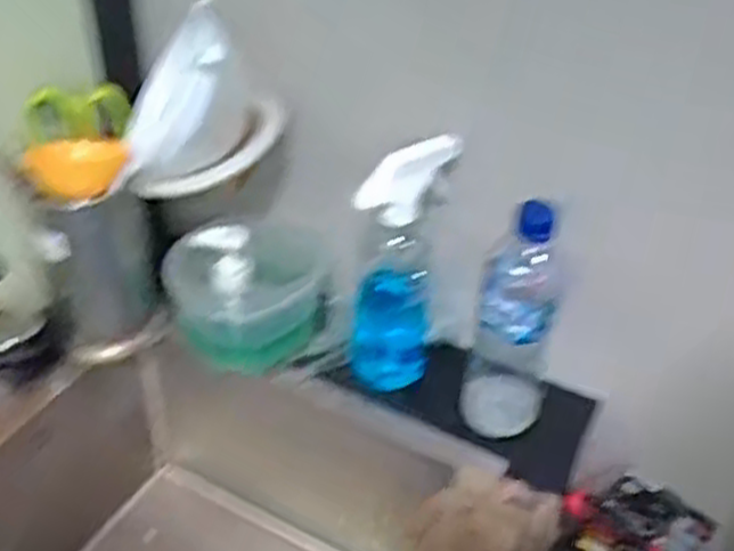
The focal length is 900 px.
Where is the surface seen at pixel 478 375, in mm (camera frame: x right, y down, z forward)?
(101, 91, 814)

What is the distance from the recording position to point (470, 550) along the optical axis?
706mm

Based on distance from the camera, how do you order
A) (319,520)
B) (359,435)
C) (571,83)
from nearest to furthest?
(571,83) < (359,435) < (319,520)

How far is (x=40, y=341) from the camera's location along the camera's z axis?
31.78 inches

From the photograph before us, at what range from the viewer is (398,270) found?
0.791m

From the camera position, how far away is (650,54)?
60.0 cm

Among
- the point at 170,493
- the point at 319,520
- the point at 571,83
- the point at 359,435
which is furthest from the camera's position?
the point at 170,493

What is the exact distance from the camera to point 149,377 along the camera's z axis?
2.916 feet

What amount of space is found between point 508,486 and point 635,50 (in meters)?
0.360

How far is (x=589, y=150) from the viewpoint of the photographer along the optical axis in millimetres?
822

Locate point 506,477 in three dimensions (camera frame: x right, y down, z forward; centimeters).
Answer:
(11.6, 16.8, 74.8)

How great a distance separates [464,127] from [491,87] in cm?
9.6

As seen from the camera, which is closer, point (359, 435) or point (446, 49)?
point (446, 49)

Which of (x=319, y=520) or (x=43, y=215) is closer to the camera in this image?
(x=43, y=215)

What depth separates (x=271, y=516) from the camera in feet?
3.070

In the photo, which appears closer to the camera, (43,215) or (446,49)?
(446,49)

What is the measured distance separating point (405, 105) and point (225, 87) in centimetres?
15.4

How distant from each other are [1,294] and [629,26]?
1.814ft

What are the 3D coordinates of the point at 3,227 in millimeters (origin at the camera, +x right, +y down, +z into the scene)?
(-302, -40, 757)

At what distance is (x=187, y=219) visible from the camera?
2.873 ft

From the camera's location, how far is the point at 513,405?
0.810 metres

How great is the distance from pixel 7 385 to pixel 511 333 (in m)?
0.443

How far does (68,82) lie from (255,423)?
34.6cm
